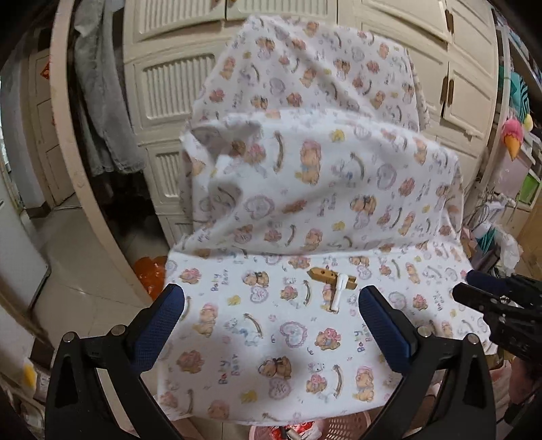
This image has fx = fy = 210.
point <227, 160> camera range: 242 millimetres
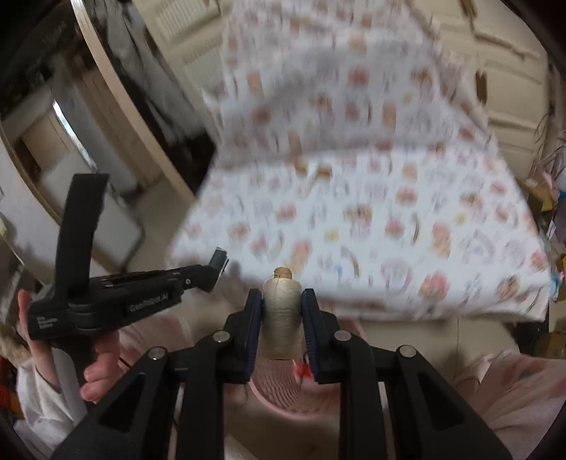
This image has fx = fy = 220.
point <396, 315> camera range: 206 millimetres
